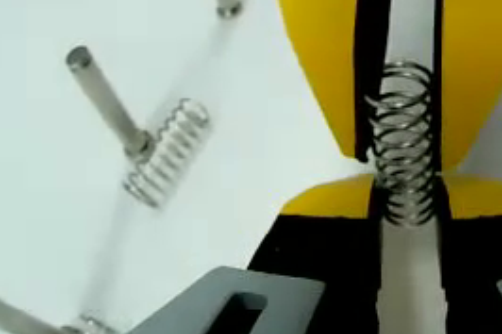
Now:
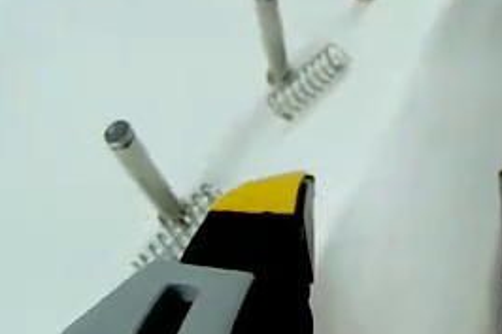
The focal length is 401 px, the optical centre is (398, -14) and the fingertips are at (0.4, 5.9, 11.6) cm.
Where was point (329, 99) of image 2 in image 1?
[197, 164]
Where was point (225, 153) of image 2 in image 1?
[97, 271]
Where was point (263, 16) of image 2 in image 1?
[85, 85]
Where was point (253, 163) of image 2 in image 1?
[133, 272]
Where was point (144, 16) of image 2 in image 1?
[8, 88]
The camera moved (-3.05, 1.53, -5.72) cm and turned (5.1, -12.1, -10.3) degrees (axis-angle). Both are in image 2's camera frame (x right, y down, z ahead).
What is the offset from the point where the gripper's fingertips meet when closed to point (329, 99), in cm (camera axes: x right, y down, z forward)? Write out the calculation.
In image 1: (197, 164)
Lens distortion: too large to triangulate
Depth: about 20.6 cm
Right of the camera: about -3.7 cm
Down from the camera: about 6.0 cm
Offset = (right, down, depth) - fingertips = (-3.7, 6.0, 20.6) - (0.4, 5.9, 11.6) = (-4.1, 0.1, 9.0) cm
Would the fingertips close on that exact spot? no
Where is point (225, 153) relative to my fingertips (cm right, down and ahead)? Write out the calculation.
In image 1: (97, 271)
Lens distortion: too large to triangulate
Depth: about 16.8 cm
Right of the camera: about -8.3 cm
Down from the camera: about 8.0 cm
Offset = (right, down, depth) - fingertips = (-8.3, 8.0, 16.8) - (0.4, 5.9, 11.6) = (-8.7, 2.1, 5.2) cm
Would the fingertips close on that exact spot? no
